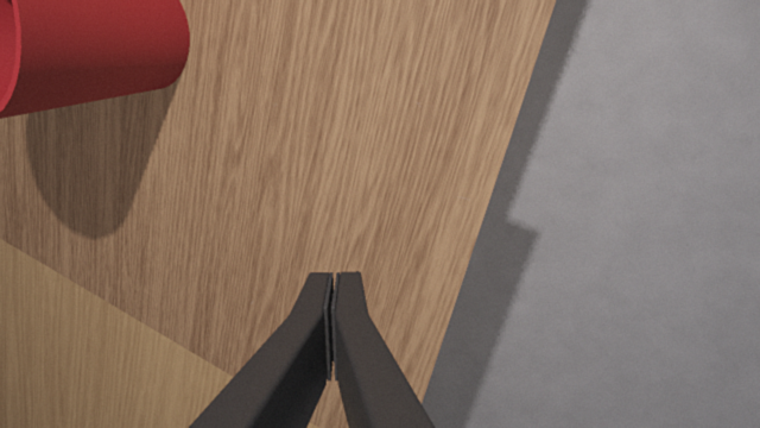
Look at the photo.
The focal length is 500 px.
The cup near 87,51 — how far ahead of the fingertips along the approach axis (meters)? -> Around 0.120 m forward.
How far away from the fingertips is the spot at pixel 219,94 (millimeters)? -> I estimate 196 mm.
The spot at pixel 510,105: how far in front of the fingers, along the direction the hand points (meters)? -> 0.103 m or so.
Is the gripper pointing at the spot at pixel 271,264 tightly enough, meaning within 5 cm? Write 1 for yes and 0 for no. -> 0
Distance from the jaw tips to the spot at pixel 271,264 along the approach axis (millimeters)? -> 157 mm along the approach axis.
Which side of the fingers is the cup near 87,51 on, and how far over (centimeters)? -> Best guess: 11.7 cm left.
